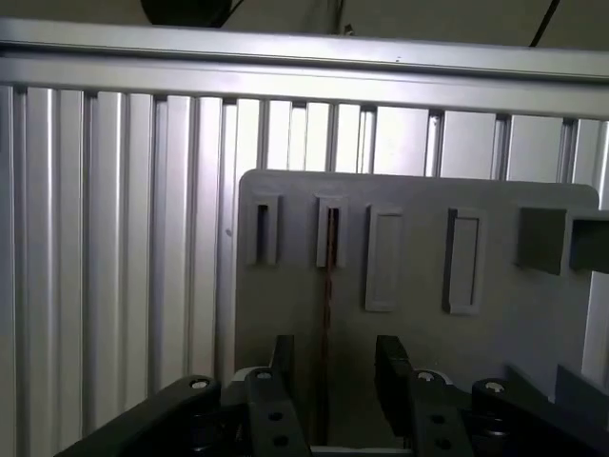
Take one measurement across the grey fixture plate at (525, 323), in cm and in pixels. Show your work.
True size ≈ 20.6 cm
Edges: (236, 304), (585, 320)
Apparent size = sqrt((585 - 236)^2 + (320 - 304)^2) = 349 px
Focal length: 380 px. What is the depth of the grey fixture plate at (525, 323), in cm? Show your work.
Depth = focal length * true size / apparent size = 380 * 20.6 / 349 = 22.4 cm
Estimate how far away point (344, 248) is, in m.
0.199
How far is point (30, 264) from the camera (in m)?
0.219
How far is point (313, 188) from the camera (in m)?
0.208
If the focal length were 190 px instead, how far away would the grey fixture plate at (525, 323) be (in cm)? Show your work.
Depth = focal length * true size / apparent size = 190 * 20.6 / 349 = 11.2 cm
